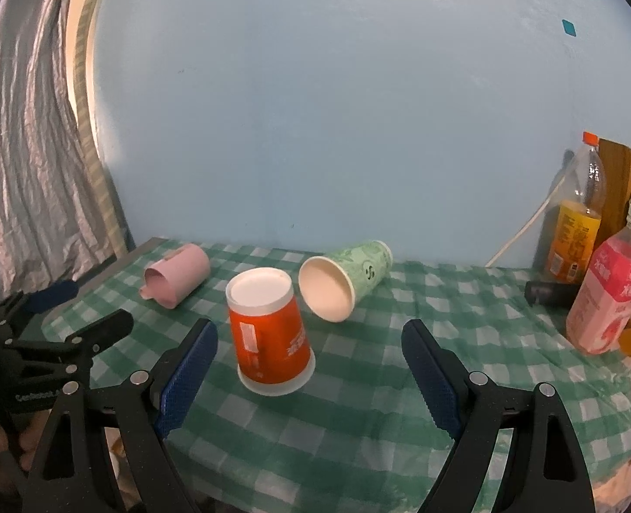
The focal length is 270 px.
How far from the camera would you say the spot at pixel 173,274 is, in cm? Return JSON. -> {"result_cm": 34.6}
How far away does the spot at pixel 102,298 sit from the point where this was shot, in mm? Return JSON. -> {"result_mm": 385}
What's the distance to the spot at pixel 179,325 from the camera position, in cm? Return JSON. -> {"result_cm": 33.2}
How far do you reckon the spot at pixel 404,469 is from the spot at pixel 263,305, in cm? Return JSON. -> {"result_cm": 18.4}
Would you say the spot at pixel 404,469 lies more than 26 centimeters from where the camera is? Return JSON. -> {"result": false}
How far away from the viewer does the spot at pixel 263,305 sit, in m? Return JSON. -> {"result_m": 0.205}
